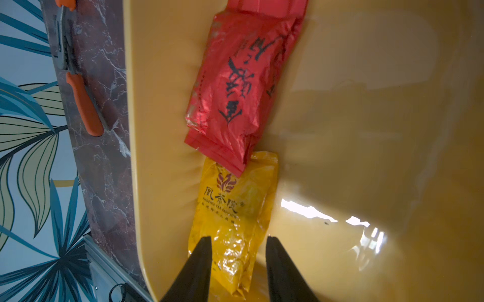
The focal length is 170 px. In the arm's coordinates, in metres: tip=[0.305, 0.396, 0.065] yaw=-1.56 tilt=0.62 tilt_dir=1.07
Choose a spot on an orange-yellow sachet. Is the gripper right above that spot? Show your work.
Orange-yellow sachet: at (236, 209)
Where the gripper would land: (252, 228)
Gap right in the image ≈ -0.012 m
Gap up in the image ≈ 0.009 m
Image right, in the arm's axes = (cos(yaw), sin(yaw)) = (cos(-1.56), sin(-1.56)) = (0.011, -1.000)
Image up, in the arm's axes = (-sin(yaw), cos(yaw)) = (1.000, 0.011)
Move = gap right × image right + gap up × image up = -0.012 × (0.011, -1.000) + 0.009 × (1.000, 0.011) = (0.009, 0.012) m
New position = tip + move = (0.305, 0.396) + (0.009, 0.012) = (0.314, 0.408) m
Distance to move = √(0.009² + 0.012²) = 0.015 m
Lined up (within 0.02 m)? 0.015 < 0.02, so yes
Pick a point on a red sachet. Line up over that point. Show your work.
Red sachet: at (236, 91)
Where the gripper would land: (252, 228)
Gap right in the image ≈ -0.010 m
Gap up in the image ≈ 0.079 m
Image right, in the arm's axes = (cos(yaw), sin(yaw)) = (cos(-1.56), sin(-1.56)) = (0.011, -1.000)
Image up, in the arm's axes = (-sin(yaw), cos(yaw)) = (1.000, 0.011)
Move = gap right × image right + gap up × image up = -0.010 × (0.011, -1.000) + 0.079 × (1.000, 0.011) = (0.079, 0.011) m
New position = tip + move = (0.305, 0.396) + (0.079, 0.011) = (0.384, 0.407) m
Distance to move = √(0.079² + 0.011²) = 0.080 m
Lined up to begin with (within 0.02 m)? 0.080 ≥ 0.02, so no
